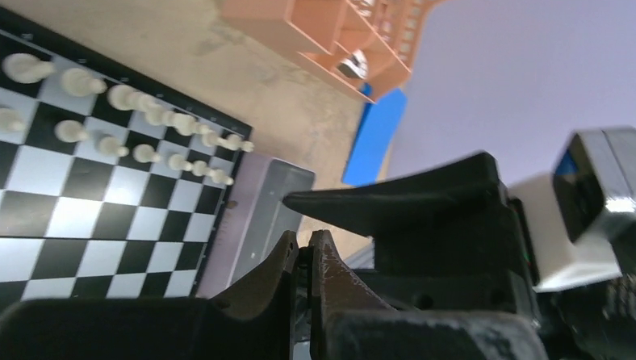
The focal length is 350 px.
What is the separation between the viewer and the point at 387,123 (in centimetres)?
73.9

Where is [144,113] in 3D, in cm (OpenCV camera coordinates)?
(-14.7, -5.6, 29.5)

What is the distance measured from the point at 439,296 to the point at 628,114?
0.72m

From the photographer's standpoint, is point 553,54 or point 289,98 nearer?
point 289,98

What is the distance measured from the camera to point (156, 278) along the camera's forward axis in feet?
1.16

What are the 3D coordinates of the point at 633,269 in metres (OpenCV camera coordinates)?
(0.140, 0.040, 0.148)

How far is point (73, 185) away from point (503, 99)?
773 millimetres

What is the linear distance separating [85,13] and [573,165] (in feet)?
1.07

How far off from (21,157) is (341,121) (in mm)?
452

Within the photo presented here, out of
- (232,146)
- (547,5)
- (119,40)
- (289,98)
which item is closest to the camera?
(119,40)

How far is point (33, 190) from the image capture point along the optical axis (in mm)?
246

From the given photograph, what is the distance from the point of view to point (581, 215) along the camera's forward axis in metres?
0.15

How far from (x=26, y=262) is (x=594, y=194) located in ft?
1.14

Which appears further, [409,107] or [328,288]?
[409,107]

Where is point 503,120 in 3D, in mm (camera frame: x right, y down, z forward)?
(405, -130, 742)

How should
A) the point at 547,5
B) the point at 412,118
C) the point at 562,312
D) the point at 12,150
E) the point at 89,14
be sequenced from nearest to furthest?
the point at 562,312 → the point at 12,150 → the point at 89,14 → the point at 547,5 → the point at 412,118

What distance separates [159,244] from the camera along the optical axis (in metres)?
0.34

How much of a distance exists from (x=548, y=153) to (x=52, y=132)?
0.81 meters

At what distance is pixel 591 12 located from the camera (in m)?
0.64

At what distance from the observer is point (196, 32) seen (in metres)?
0.33

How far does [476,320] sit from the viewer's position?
3.2 centimetres

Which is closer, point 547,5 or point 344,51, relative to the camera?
point 344,51

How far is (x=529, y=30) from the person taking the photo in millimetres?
693
